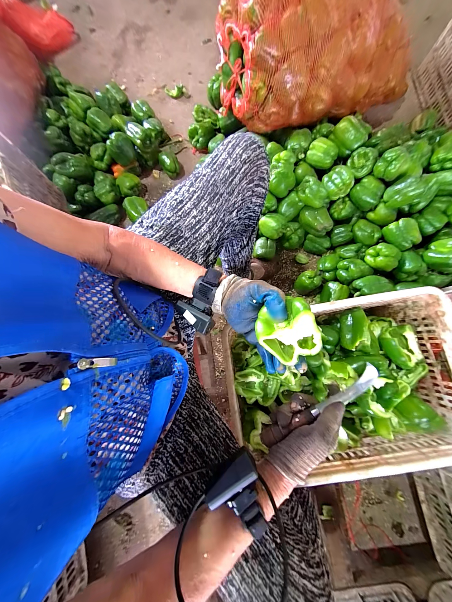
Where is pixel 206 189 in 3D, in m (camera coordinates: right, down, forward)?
(-0.034, -0.197, 0.366)

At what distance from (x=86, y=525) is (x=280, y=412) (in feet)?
0.815

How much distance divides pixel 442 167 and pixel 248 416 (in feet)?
3.153

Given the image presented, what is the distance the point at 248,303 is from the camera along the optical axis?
0.297 m

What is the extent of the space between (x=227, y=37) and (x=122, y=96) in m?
0.529

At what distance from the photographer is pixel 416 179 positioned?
1.933ft

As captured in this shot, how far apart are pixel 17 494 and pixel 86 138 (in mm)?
1061

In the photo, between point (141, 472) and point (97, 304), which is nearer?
point (97, 304)

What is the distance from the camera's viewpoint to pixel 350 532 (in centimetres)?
62.0

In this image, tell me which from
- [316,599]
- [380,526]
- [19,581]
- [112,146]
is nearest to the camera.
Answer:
[19,581]

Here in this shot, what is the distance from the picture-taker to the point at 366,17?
2.003 ft

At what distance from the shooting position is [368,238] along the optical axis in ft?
2.311

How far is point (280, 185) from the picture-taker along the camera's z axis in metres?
0.665

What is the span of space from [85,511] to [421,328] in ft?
2.340

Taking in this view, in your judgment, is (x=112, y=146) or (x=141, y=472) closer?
(x=141, y=472)

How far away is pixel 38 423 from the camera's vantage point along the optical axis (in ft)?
0.471

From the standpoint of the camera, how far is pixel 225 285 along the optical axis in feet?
1.041

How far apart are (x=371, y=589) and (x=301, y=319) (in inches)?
29.97

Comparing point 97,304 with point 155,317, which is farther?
point 155,317

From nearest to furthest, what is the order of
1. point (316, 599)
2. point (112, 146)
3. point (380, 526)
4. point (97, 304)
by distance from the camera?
point (97, 304) → point (316, 599) → point (380, 526) → point (112, 146)

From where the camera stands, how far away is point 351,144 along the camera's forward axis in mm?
650

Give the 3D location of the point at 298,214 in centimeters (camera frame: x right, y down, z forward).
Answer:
(26.6, -31.5, 75.7)

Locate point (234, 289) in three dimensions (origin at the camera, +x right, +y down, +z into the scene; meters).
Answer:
(0.013, -0.017, 0.310)
